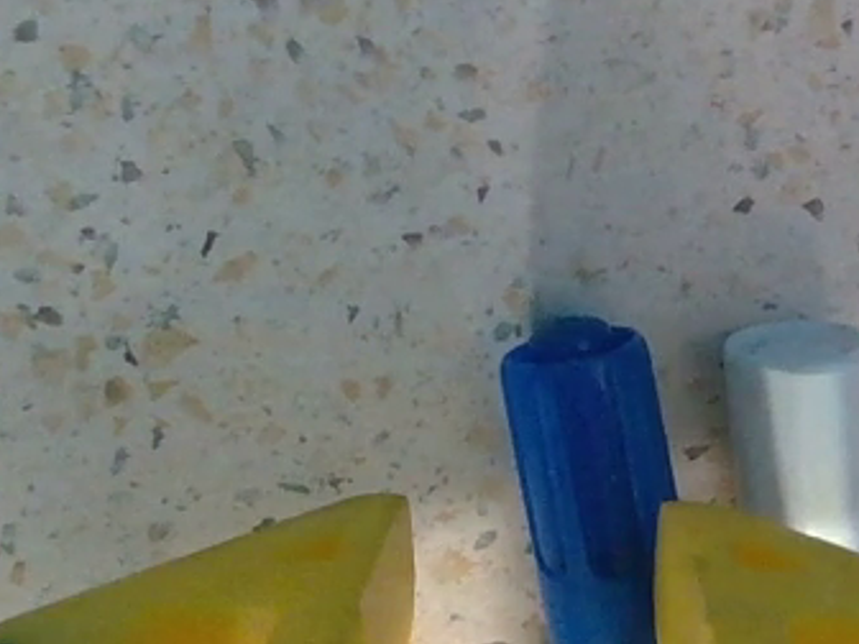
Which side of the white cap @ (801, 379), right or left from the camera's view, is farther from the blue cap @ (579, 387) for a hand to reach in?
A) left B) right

B

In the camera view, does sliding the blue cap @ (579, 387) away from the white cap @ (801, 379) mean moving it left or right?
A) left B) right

A

